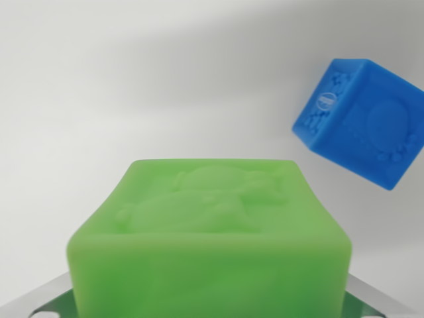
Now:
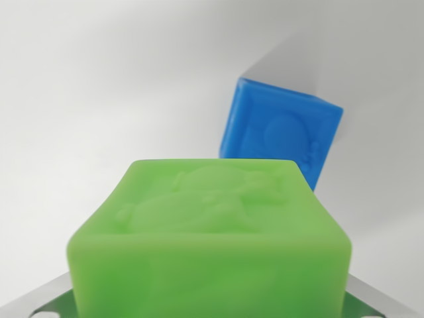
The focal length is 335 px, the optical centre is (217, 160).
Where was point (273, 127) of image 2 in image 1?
[380, 110]
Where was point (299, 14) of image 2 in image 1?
[409, 11]
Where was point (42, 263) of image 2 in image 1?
[81, 202]
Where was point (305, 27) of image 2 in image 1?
[411, 25]
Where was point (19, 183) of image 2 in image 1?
[82, 114]
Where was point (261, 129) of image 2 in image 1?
[368, 109]
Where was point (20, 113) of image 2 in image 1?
[105, 42]
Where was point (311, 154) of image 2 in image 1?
[408, 145]
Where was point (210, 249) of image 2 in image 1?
moved
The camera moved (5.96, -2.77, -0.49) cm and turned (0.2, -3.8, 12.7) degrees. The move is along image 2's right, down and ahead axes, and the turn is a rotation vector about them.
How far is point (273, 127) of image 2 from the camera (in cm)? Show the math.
Match in image 1: (380, 110)
Lens distortion: small
With the camera's turn undone = (380, 110) rotated by (-0.2, 3.8, -12.7) degrees = (393, 71)
Parallax in x = 393 − 273 = 120 px
Pixels from centre = 393 − 217 = 176 px
Depth = (focal length × move right − pixels from centre × move ahead) / parallax = (335 × 5.96 − 176 × (-0.49)) / 120 = (1996.6 − (-86.24)) / 120 = 2082.84 / 120 = 17.4 cm
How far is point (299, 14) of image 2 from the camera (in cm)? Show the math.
Match in image 1: (409, 11)
Lens distortion: small
With the camera's turn undone = (409, 11) rotated by (-0.2, 3.8, -12.7) degrees = (400, -36)
Parallax in x = 400 − 299 = 101 px
Pixels from centre = 400 − 217 = 183 px
Depth = (focal length × move right − pixels from centre × move ahead) / parallax = (335 × 5.96 − 183 × (-0.49)) / 101 = (1996.6 − (-89.67)) / 101 = 2086.27 / 101 = 20.7 cm
